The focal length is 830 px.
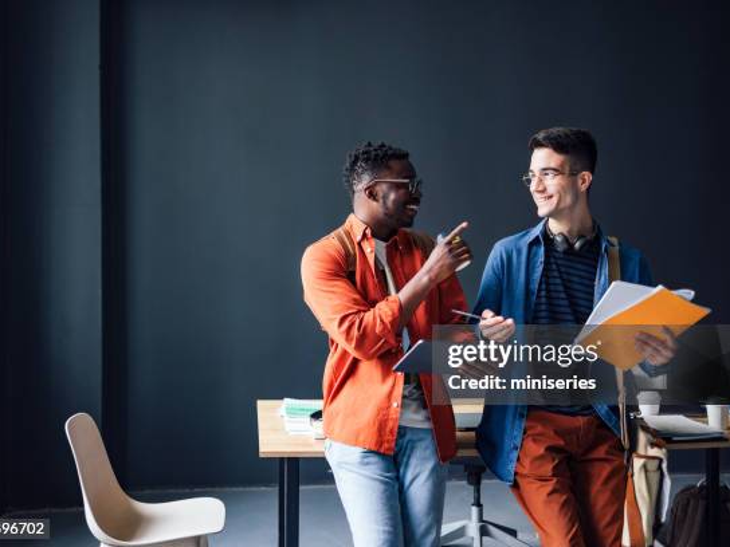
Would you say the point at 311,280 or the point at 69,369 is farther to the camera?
the point at 69,369

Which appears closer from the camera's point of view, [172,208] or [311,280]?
[311,280]

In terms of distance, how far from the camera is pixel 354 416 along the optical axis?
221 cm

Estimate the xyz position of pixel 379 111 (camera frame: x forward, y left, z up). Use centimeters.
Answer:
(497, -8, 96)

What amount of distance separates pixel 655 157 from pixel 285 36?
2382 mm

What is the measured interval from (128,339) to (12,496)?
103 centimetres

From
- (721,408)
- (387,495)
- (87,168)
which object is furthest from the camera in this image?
(87,168)

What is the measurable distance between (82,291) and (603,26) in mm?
3449

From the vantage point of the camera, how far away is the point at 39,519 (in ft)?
14.4

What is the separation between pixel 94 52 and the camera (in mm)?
4484

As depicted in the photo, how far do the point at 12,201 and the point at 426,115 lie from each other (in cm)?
239

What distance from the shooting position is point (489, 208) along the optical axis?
5.06 meters

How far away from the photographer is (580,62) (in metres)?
5.10

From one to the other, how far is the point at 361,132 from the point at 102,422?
222 centimetres

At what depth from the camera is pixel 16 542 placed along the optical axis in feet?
13.3

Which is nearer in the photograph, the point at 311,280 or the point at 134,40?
the point at 311,280

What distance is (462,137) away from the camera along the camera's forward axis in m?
5.03

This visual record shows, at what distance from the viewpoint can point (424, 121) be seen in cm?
500

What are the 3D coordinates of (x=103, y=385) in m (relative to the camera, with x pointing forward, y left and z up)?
(4.61, 1.45, -0.62)

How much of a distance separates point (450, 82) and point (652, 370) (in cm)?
292

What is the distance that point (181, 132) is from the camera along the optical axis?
15.8 feet

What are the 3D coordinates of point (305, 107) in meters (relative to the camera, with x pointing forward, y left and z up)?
(4.90, 0.35, 0.98)

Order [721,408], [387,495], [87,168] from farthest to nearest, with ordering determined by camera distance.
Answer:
[87,168]
[721,408]
[387,495]
